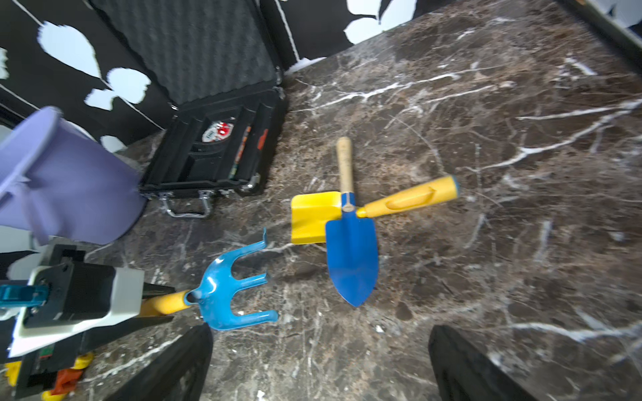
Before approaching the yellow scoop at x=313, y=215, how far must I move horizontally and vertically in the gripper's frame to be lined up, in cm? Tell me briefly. The gripper should go 0.8 cm left and 5.7 cm down.
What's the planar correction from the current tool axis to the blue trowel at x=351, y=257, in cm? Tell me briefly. The gripper should go 3.7 cm right and 8.1 cm down.
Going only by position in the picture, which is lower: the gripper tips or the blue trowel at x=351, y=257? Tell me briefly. The gripper tips are lower in the picture.
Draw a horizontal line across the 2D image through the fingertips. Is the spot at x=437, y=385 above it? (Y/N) N.
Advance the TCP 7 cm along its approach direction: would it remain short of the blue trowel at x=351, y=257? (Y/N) Y
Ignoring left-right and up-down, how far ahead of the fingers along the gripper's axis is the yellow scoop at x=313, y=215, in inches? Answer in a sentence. Along the tool axis, the yellow scoop at x=313, y=215 sits beyond the tool tip by 7.9 in.
